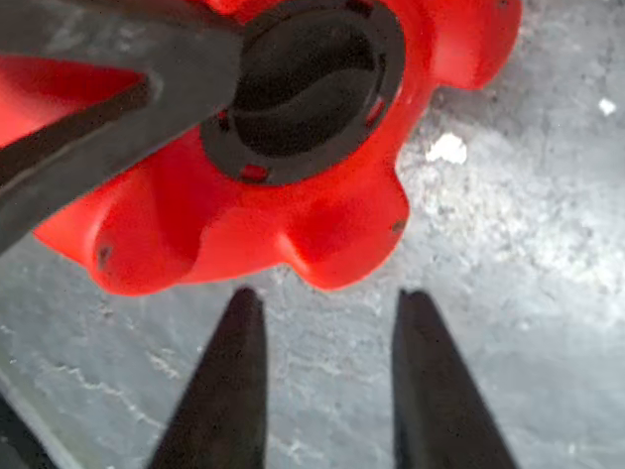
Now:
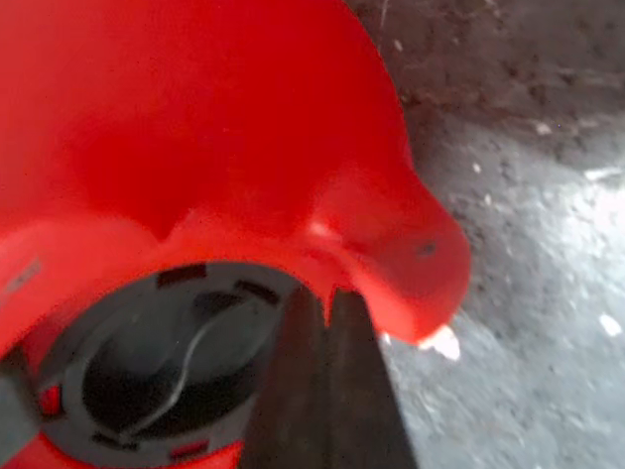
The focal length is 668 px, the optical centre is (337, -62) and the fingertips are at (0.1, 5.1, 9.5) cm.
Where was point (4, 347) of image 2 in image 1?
[245, 5]
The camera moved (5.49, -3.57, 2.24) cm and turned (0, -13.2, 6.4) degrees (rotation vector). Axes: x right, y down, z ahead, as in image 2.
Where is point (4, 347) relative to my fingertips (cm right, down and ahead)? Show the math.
Same point in image 1: (245, 5)
Lens distortion: small
Without the rotation = (245, 5) rotated by (0, 13.2, -6.4) degrees = (407, 6)
Shift in x = 407 - 4 = 403 px
Pixels from centre = 407 - 337 = 70 px
Depth = (focal length × move right - pixels from centre × move ahead) / shift = (668 × 5.49 - 70 × 2.24) / 403 = (3667.32 - 156.8) / 403 = 3510.52 / 403 = 8.7 cm
Right of the camera ≈ -4.3 cm
Down from the camera ≈ 5.0 cm
From the fingertips = (right, down, depth) - fingertips = (-4.3, 5.0, 8.7) - (0.1, 5.1, 9.5) = (-4.4, -0.1, -0.8) cm
Between the fingers? maybe
